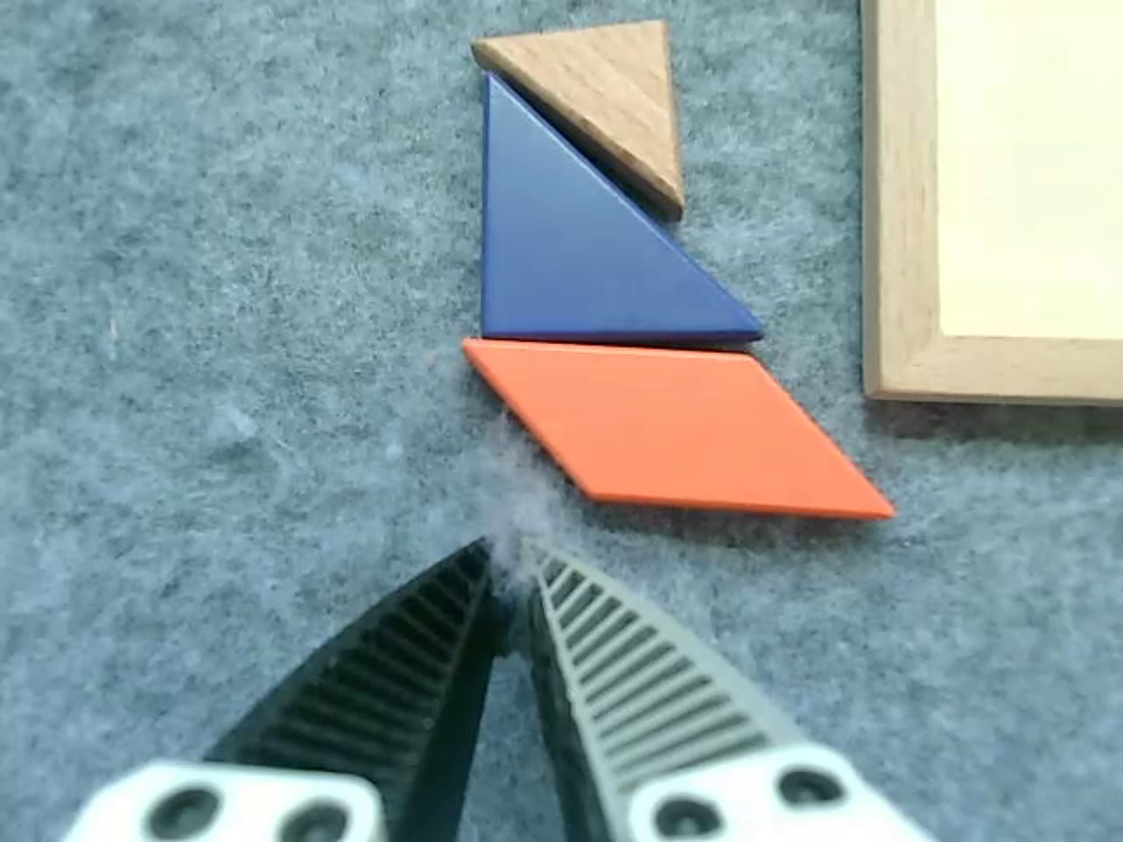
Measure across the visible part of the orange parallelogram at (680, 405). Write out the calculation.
Physical span ≈ 2.5 cm
Endpoints: (673, 505), (684, 351)
Span in pixels = √((684 − 673)² + (505 − 351)²) = 154 px
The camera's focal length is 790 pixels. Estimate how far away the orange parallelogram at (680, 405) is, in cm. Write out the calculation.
Depth = focal length × physical span ÷ span in pixels = 790 × 2.5 ÷ 154 = 12.8 cm
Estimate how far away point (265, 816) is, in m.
0.070
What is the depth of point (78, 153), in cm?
14.7
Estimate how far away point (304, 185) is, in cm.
14.3
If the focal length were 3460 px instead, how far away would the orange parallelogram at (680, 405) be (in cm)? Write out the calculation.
Depth = focal length × physical span ÷ span in pixels = 3460 × 2.5 ÷ 154 = 56.2 cm
